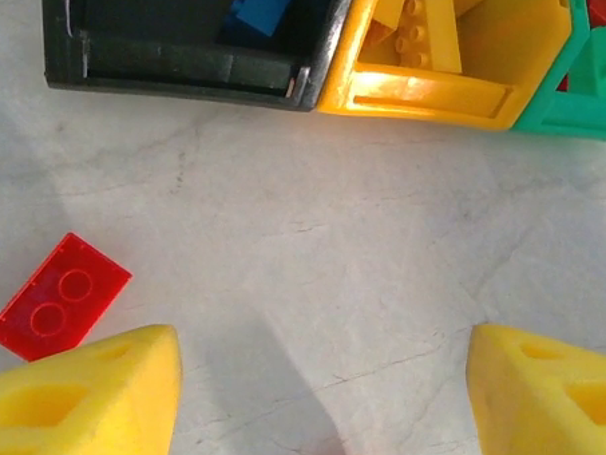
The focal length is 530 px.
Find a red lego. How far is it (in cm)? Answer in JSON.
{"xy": [55, 308], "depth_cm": 20.9}
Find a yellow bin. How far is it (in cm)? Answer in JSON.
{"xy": [517, 32], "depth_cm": 29.0}
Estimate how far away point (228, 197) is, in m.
0.266
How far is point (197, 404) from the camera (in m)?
0.243
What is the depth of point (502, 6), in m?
0.301
